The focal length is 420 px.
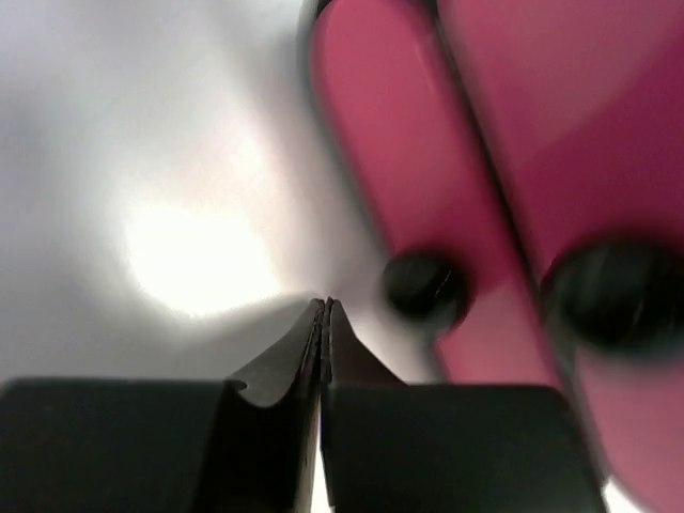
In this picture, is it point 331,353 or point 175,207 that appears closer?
point 331,353

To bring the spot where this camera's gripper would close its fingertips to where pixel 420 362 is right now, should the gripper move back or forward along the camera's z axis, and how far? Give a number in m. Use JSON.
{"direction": "forward", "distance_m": 0.029}

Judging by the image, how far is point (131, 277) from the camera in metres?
0.119

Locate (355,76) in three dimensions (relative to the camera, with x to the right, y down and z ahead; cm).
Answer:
(0.4, -5.6, 12.4)

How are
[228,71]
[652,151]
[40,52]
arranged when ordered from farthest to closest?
1. [228,71]
2. [40,52]
3. [652,151]

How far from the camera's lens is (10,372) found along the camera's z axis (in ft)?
0.341

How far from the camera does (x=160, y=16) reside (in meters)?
0.125

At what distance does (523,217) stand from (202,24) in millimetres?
114

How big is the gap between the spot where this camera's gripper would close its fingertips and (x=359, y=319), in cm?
1.9

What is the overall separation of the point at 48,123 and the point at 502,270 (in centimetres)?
13.0

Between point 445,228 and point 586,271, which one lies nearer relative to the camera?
point 586,271

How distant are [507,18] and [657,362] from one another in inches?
2.90

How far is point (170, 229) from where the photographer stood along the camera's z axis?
12.6 cm

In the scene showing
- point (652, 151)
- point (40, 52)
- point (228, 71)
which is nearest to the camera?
point (652, 151)

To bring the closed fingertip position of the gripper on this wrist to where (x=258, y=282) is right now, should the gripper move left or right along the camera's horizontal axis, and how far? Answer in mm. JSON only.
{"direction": "left", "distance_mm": 22}

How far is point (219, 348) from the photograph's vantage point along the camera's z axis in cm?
13.2

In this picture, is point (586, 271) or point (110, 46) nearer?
point (586, 271)

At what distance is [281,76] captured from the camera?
0.478 ft

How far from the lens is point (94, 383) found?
0.111 feet

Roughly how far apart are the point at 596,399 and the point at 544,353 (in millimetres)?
18

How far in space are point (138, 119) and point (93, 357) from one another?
0.226 feet

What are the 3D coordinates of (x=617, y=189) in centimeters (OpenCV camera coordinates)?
(5.5, -1.5, 8.3)

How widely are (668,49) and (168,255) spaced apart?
0.124 meters

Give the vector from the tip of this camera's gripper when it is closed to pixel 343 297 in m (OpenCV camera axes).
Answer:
(0.007, -0.003, 0.009)

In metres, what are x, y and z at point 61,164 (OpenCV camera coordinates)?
(-0.075, -0.026, 0.111)

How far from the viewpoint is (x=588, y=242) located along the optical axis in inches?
3.49

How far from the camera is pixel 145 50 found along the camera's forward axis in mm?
122
